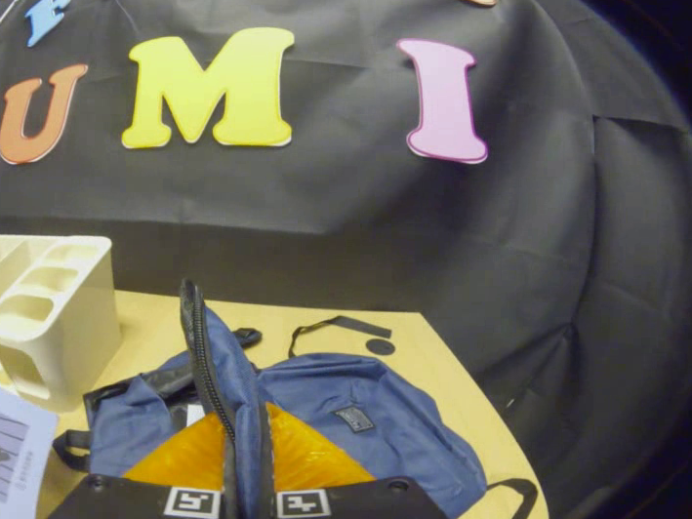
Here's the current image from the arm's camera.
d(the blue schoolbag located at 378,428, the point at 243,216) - 47.7 cm
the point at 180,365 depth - 34.6 cm
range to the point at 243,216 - 58.9 cm
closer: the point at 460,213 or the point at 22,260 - The point at 22,260
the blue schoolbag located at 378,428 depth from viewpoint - 32.2 cm
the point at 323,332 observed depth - 59.0 cm
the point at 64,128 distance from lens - 47.5 cm
